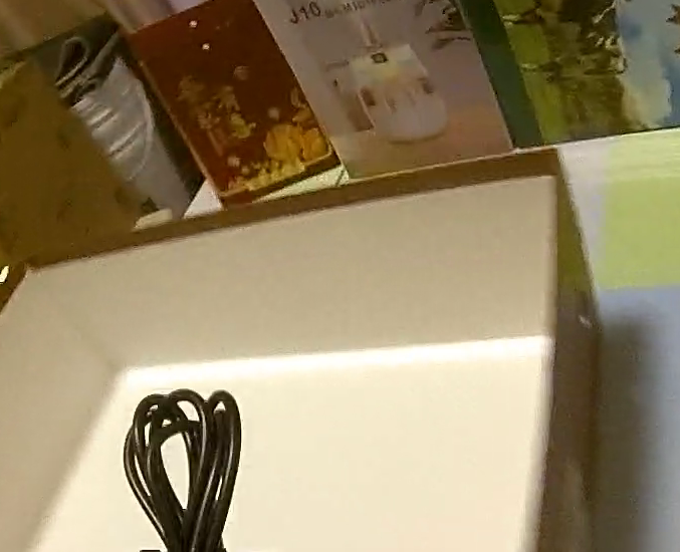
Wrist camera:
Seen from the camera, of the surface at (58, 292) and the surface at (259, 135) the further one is the surface at (259, 135).
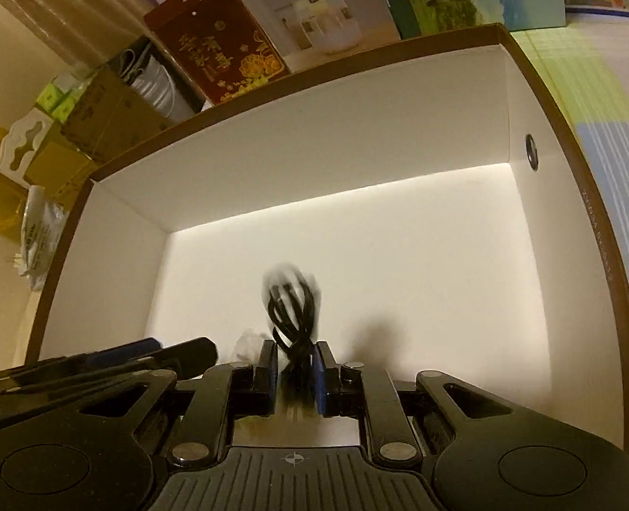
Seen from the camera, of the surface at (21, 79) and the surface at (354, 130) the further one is the surface at (21, 79).
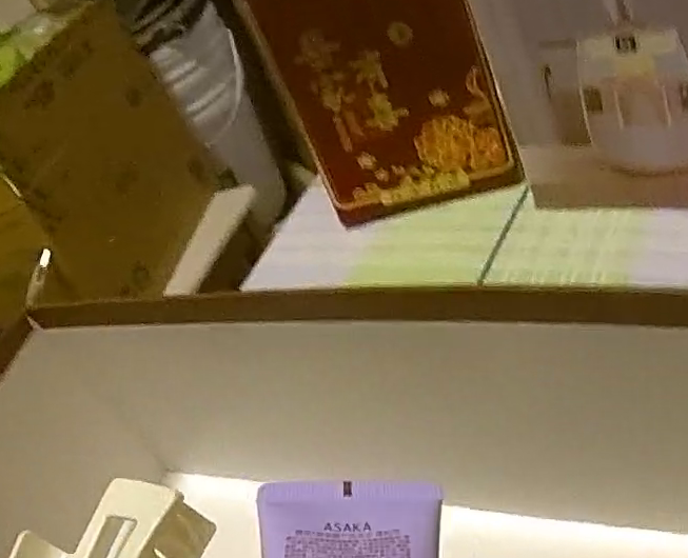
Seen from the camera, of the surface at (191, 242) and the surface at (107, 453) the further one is the surface at (191, 242).
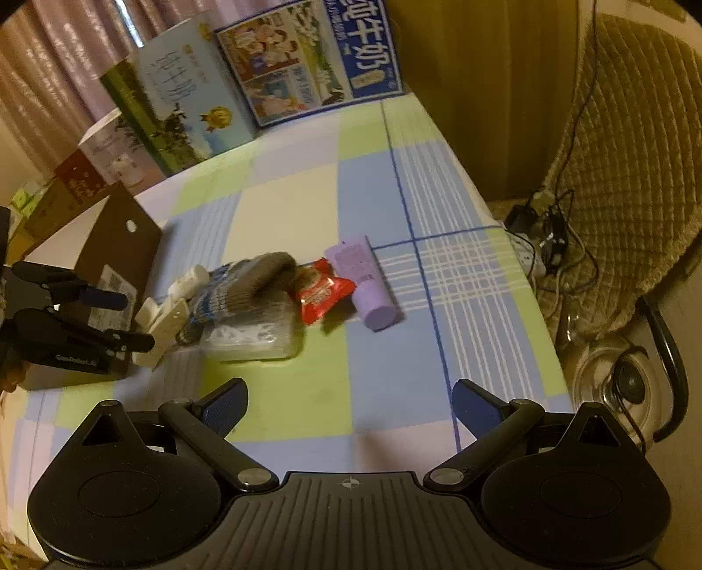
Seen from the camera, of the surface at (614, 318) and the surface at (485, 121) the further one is the surface at (485, 121).
